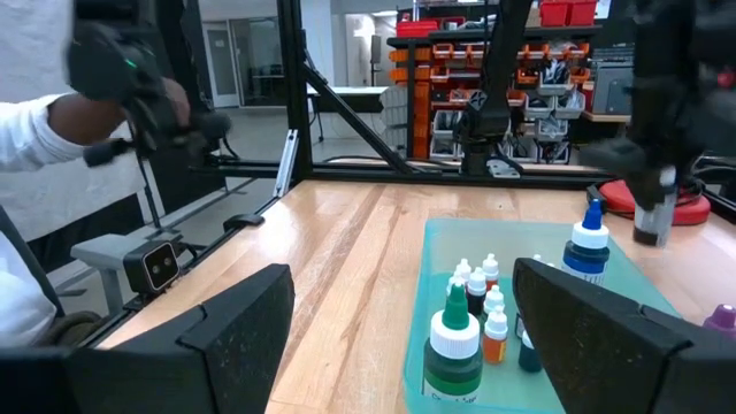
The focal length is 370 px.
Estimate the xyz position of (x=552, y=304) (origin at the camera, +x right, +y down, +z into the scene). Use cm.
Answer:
(4.3, 2.2, 8.7)

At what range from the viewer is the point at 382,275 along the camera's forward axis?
1.441 ft

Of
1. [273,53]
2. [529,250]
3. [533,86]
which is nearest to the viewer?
[529,250]

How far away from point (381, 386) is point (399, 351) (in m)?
0.042

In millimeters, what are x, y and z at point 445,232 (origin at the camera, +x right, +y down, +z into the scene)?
(85, 26, 409)

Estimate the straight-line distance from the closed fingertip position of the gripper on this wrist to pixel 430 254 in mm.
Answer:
315

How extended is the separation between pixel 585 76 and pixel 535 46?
0.995 ft

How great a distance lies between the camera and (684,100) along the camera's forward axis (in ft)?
1.151

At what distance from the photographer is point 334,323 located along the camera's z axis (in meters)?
0.360

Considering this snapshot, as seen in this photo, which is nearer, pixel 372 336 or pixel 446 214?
pixel 372 336

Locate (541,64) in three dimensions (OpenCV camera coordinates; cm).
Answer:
(88.8, -73.8, 189.9)

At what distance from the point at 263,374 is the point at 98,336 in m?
0.363

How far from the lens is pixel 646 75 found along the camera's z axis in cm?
36.0

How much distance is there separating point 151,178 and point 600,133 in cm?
278.7

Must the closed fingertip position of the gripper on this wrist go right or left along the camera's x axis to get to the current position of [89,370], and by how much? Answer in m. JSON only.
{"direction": "left", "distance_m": 0.038}

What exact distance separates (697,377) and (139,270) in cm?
44.2

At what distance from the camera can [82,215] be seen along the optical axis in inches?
79.87

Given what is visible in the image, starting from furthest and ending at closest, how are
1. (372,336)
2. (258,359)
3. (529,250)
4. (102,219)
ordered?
(102,219) → (529,250) → (372,336) → (258,359)

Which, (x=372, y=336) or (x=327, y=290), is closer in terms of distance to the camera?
(x=372, y=336)

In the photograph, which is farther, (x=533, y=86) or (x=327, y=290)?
(x=533, y=86)

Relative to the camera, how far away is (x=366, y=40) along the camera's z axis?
412.7 cm

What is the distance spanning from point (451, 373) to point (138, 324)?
313 mm

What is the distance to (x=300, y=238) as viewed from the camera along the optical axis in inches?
21.05

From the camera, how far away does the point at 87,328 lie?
1.236ft

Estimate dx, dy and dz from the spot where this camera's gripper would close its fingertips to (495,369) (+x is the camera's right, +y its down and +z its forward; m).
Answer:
(0.092, 0.111, 0.190)

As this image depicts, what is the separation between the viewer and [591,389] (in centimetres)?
7.5

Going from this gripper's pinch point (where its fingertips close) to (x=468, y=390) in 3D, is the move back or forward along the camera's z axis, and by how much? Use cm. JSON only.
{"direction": "forward", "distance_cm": 10.3}
